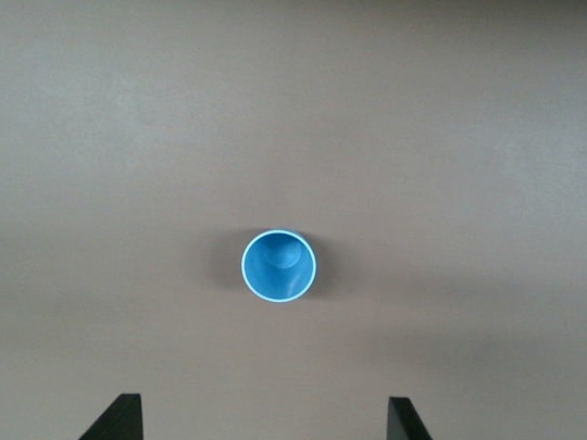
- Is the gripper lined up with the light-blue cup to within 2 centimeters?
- yes
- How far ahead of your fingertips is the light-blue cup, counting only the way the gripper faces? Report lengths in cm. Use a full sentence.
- The light-blue cup lies ahead of the gripper tips, along the gripper axis, by 38.9 centimeters.
